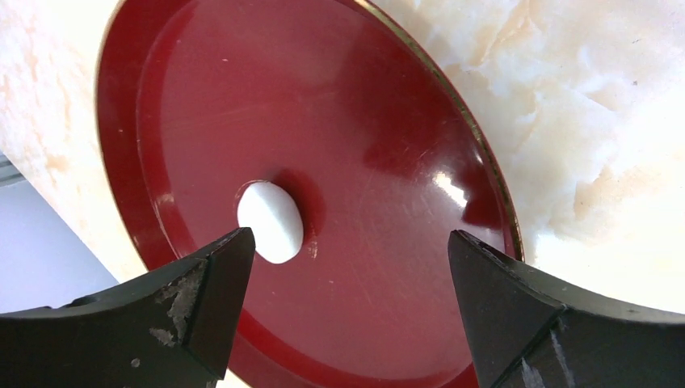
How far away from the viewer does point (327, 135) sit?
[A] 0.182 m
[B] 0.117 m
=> [A] 0.182 m
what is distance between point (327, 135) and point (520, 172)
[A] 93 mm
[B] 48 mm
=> [A] 93 mm
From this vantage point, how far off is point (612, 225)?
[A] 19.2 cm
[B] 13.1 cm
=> [B] 13.1 cm
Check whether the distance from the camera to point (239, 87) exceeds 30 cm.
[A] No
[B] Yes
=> [A] No
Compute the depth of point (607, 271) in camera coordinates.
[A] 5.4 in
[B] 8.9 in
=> [A] 5.4 in
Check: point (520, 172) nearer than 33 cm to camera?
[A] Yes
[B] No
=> [A] Yes
